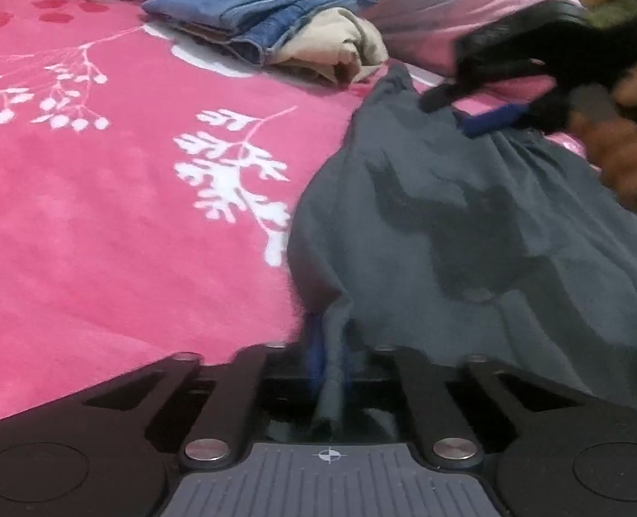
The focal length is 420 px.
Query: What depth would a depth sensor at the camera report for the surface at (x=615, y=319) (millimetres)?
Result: ~229 mm
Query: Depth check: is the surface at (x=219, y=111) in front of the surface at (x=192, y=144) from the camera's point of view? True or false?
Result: False
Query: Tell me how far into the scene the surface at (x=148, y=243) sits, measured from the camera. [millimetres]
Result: ~167 mm
